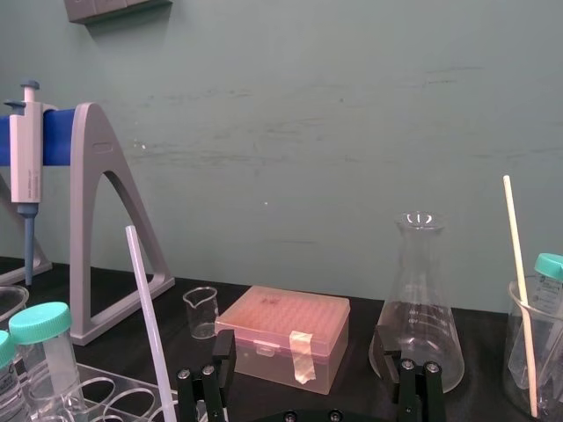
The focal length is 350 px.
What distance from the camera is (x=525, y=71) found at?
534 millimetres

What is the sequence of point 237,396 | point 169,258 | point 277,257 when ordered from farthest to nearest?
point 169,258
point 277,257
point 237,396

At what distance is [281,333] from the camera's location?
0.31 m

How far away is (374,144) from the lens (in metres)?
0.65

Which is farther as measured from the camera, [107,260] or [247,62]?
[107,260]

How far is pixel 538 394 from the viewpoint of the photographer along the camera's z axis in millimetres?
262

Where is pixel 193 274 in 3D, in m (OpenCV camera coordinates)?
(-0.242, 0.153, 0.911)

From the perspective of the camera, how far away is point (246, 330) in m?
0.32

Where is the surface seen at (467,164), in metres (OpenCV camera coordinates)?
(0.318, -0.090, 0.600)

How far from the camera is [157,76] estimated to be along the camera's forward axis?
2.544 feet

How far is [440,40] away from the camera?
562mm

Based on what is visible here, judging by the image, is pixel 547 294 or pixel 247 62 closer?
pixel 547 294

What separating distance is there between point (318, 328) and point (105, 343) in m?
0.26

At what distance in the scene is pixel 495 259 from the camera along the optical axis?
62.6cm

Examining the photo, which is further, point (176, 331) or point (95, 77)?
point (95, 77)

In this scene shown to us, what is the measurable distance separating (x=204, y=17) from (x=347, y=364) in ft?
2.27

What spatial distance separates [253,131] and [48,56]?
1.985 feet

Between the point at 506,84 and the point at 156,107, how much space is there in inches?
27.65

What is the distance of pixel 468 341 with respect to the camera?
360mm

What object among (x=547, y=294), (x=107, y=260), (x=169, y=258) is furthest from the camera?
(x=107, y=260)

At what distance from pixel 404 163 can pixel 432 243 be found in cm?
39.0

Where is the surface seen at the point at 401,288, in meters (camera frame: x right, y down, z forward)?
(0.102, 0.063, 0.301)

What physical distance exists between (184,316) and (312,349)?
220mm
